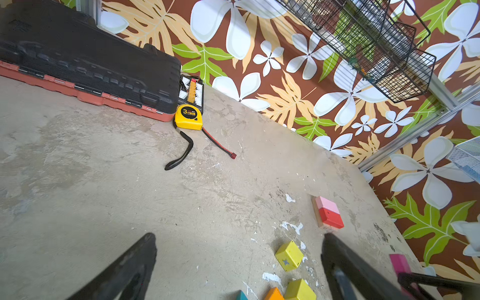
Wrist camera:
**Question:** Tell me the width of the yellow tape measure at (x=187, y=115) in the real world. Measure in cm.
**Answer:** Probably around 5.5 cm.

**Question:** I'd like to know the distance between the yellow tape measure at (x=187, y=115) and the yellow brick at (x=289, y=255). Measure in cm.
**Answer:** Best guess: 31.5 cm.

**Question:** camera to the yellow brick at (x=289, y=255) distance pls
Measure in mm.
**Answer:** The camera is 274 mm from the yellow brick at (x=289, y=255).

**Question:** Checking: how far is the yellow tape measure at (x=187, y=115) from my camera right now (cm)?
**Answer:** It's 36.5 cm away.

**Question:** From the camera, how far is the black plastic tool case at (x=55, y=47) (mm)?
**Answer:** Roughly 251 mm.

